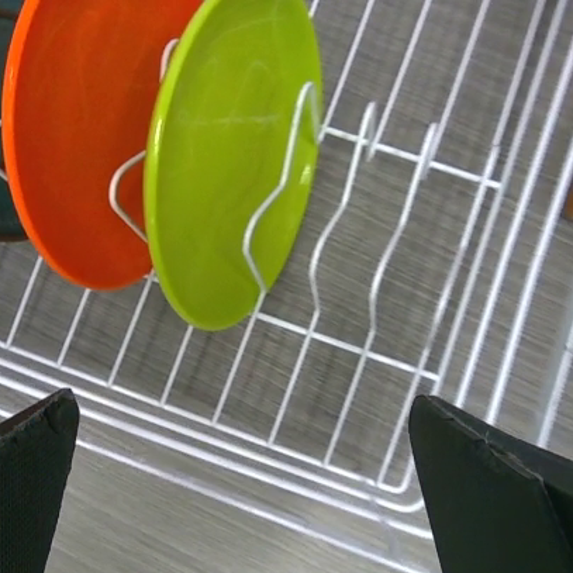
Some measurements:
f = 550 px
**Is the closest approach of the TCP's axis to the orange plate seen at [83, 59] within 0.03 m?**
No

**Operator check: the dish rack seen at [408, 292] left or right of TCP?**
right

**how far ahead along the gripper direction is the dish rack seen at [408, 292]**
13.9 cm in the pointing direction.

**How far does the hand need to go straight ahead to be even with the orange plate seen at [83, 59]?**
The orange plate seen at [83, 59] is 13.7 cm ahead.

